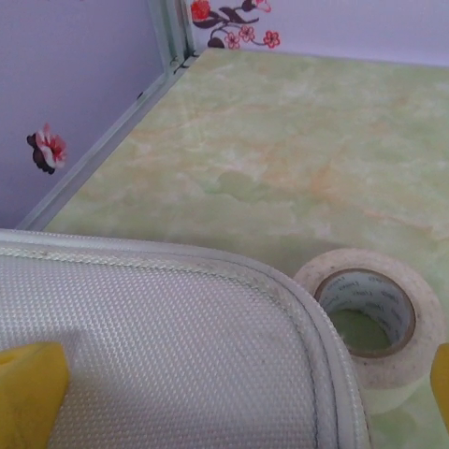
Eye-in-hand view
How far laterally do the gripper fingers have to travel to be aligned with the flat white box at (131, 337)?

Left by 3.1 cm

